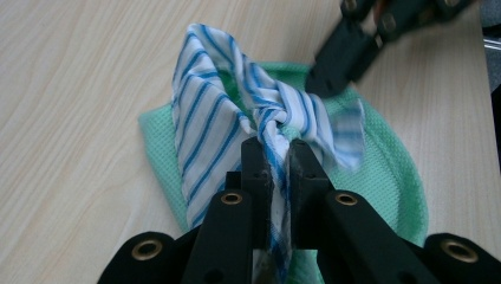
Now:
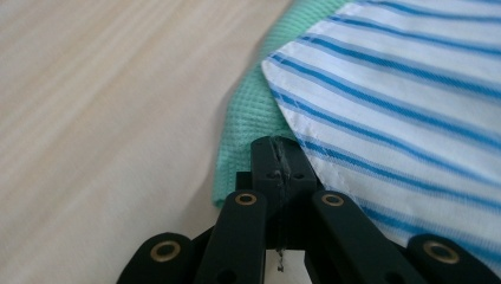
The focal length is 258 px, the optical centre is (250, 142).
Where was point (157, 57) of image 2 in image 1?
[50, 219]
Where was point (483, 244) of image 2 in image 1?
out of view
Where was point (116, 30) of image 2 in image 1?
[14, 204]
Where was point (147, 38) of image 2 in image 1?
[40, 204]
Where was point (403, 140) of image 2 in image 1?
hidden
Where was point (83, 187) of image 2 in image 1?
out of view
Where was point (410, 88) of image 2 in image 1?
hidden
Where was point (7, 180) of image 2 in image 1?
out of view
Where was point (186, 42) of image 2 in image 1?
[72, 198]
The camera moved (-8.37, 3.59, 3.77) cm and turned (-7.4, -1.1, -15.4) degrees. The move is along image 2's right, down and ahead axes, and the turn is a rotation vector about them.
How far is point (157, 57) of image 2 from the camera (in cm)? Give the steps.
Match in image 1: (50, 219)
Lens distortion: small
Without the rotation = (50, 219) rotated by (7.4, 1.1, 15.4) degrees = (52, 131)
Disparity in x = 52 - 157 = -105 px
Pixels from centre = 52 - 250 = -198 px
Depth = (focal length * move right - pixels from centre * move ahead) / disparity = (258 * (-8.37) - (-198) * 3.77) / (-105) = (-2159.46 - (-746.46)) / (-105) = -1413 / (-105) = 13.5 cm
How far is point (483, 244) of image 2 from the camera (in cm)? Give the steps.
Match in image 1: out of view, so can't triangulate
Estimated depth ≈ 8.9 cm
